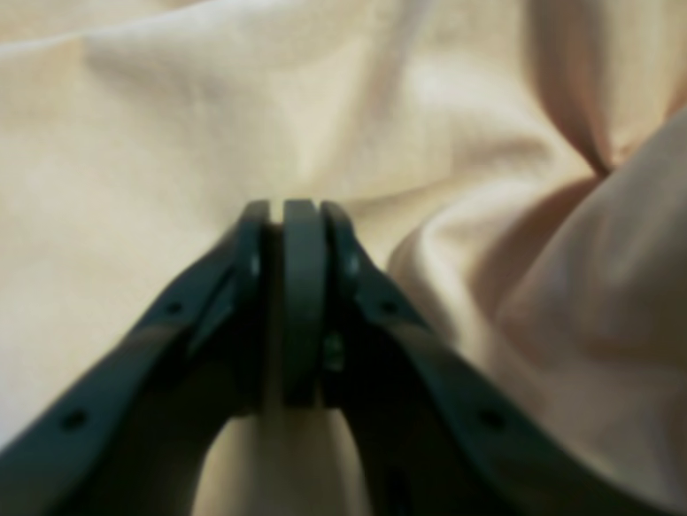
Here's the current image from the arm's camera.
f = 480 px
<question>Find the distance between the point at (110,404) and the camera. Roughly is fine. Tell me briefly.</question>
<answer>In camera coordinates, the point at (110,404) has a depth of 2 inches.</answer>
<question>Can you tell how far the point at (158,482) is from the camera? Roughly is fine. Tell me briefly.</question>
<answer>Seen from the camera, the point at (158,482) lies at a depth of 3 inches.</answer>
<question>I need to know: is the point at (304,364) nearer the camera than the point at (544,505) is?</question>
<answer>No</answer>
